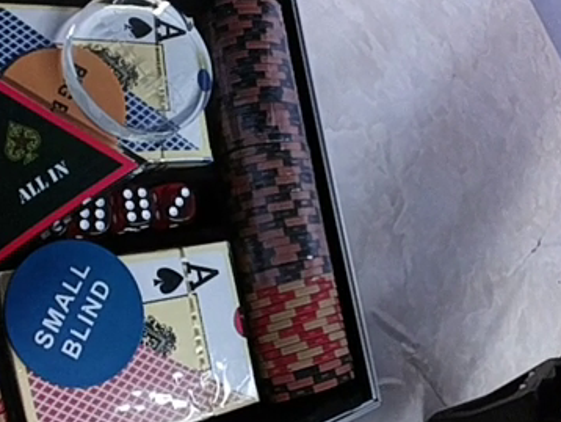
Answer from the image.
**Question:** Measure the straight-line distance from the surface at (301, 330) to the surface at (461, 189). (in mm)
**Answer:** 207 mm

**Question:** What's the depth of the surface at (470, 342) in this frame? (in mm)
**Answer:** 339 mm

**Question:** From the camera's viewpoint, is the surface at (284, 259) closer in than the surface at (481, 60)?
**Answer:** Yes

**Question:** Is it more than 80 mm from the camera to the surface at (146, 129)?
**Answer:** Yes

**Question:** Let me know the depth of the surface at (461, 189). (in mm)
**Answer:** 368 mm

**Question:** please estimate depth for the surface at (301, 330)
(in mm)
**Answer:** 209 mm

